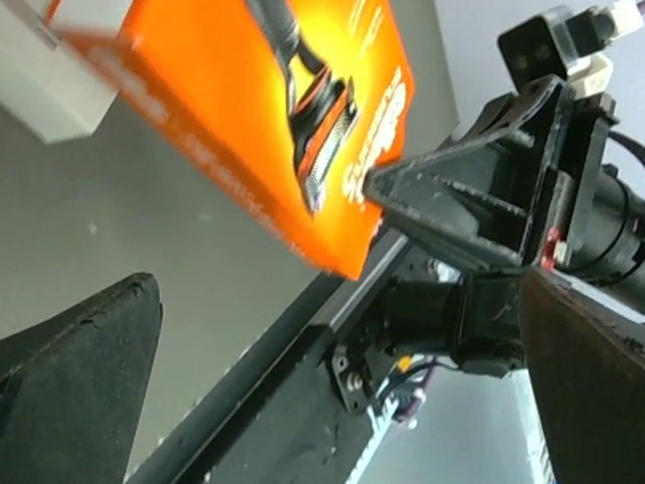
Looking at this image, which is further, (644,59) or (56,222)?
(644,59)

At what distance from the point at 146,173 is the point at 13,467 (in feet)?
0.855

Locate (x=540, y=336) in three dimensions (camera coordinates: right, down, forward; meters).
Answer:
(0.045, 0.019, 0.130)

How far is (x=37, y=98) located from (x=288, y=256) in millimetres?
220

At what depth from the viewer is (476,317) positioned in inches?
18.23

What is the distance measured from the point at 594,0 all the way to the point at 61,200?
0.567m

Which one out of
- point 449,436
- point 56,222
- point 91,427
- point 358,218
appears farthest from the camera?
point 449,436

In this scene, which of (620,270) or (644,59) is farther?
(644,59)

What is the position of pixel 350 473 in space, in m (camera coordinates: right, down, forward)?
(0.022, 0.180, 0.495)

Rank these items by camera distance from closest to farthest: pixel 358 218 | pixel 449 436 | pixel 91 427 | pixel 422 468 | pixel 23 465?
pixel 23 465 < pixel 91 427 < pixel 358 218 < pixel 422 468 < pixel 449 436

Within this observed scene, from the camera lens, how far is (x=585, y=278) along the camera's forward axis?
0.333 metres

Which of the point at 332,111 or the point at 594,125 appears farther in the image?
the point at 594,125

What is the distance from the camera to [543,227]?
0.924 ft

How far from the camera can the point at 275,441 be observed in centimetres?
42.2

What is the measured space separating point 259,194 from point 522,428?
0.806 metres

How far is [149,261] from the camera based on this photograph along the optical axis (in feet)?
1.100

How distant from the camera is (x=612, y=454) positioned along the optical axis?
97 millimetres

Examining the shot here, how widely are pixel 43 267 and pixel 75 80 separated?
0.283 ft

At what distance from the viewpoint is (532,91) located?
0.310 meters

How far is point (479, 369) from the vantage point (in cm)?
46.8

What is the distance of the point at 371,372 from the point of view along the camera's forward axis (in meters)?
0.512

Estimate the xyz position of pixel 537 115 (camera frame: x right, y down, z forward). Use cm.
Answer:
(10.7, -6.3, 30.5)

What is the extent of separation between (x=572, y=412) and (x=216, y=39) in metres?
0.109
